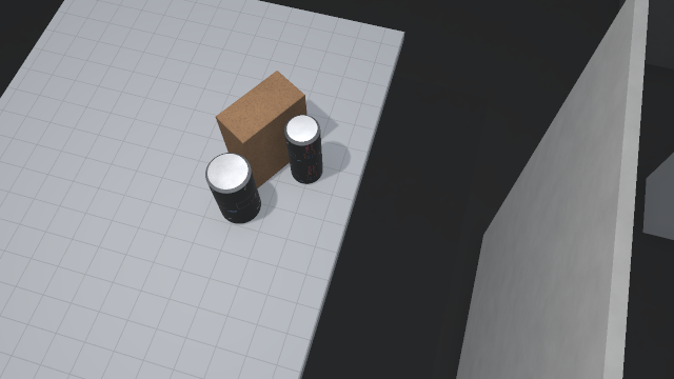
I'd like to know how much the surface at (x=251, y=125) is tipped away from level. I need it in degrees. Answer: approx. 0 deg
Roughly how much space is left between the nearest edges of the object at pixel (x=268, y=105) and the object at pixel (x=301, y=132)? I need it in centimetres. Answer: approx. 0.6 cm
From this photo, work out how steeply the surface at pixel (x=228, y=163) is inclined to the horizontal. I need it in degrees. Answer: approx. 0 deg
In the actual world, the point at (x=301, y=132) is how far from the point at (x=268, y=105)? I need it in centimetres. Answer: approx. 6.3 cm
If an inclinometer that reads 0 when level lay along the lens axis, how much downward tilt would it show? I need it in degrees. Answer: approx. 64 deg
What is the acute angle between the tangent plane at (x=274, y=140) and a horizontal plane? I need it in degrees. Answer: approx. 90 deg
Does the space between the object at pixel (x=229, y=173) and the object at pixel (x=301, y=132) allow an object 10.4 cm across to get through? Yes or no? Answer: no
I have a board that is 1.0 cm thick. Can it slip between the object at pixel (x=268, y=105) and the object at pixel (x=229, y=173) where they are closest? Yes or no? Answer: no
